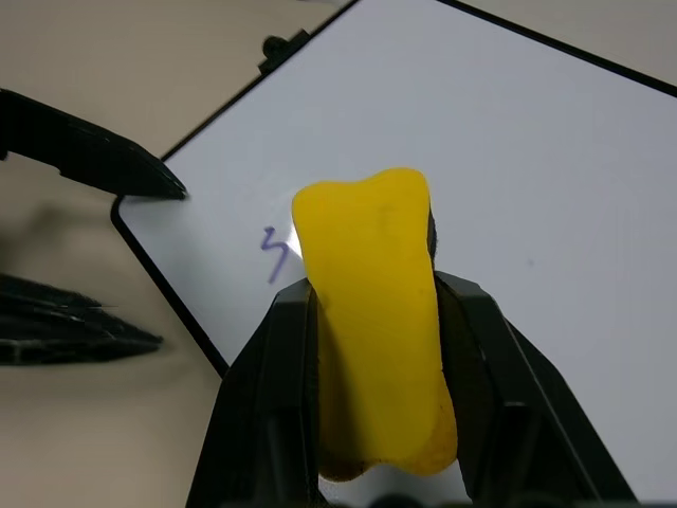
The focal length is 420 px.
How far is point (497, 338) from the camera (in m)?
0.069
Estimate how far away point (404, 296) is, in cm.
8.8
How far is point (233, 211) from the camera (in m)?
0.174
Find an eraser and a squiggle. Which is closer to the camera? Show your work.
Eraser: at (370, 319), depth: about 8.7 cm
Squiggle: at (284, 255), depth: about 16.0 cm
Comparison: 8.7 < 16.0
Closer to the camera: eraser
